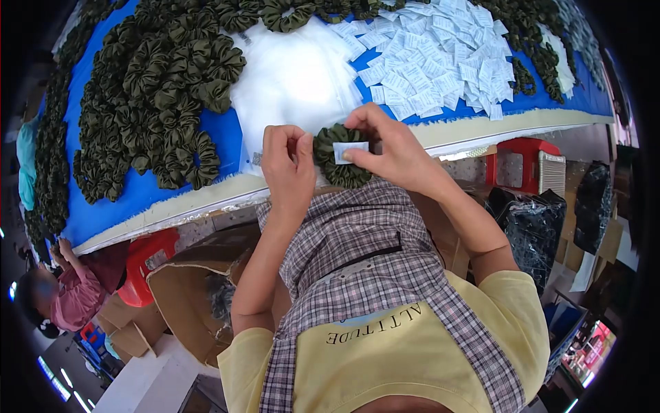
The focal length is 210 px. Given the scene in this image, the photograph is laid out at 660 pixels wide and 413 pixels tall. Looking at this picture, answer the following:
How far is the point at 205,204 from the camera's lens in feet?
1.149

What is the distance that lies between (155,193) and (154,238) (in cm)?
79.8

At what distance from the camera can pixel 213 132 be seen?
1.071 ft

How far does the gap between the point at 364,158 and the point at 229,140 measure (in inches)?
9.10

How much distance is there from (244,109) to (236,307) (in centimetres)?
33.5

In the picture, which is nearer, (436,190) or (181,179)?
(436,190)

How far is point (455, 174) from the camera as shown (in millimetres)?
1033

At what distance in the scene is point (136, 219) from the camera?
365 mm

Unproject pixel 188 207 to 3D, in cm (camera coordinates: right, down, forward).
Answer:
(-25.8, 0.9, 34.7)

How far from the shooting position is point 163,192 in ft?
1.108

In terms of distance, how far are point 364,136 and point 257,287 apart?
0.279m

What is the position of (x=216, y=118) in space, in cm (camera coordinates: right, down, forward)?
(-19.0, -14.9, 32.1)

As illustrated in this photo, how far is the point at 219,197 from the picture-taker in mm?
358

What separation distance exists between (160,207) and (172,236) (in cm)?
85.7

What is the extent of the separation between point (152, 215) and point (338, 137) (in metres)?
0.426

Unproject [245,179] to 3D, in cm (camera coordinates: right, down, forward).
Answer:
(-14.1, -4.2, 36.7)

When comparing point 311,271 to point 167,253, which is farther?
point 167,253

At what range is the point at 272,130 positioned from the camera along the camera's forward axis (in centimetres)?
25.6

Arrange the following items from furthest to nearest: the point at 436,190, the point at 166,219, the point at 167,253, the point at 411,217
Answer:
the point at 167,253, the point at 411,217, the point at 166,219, the point at 436,190

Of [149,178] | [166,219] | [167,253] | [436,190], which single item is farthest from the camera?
[167,253]

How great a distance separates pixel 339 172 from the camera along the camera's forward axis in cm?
31.0

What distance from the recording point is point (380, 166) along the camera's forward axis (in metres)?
0.250

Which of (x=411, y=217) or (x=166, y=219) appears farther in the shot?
(x=411, y=217)
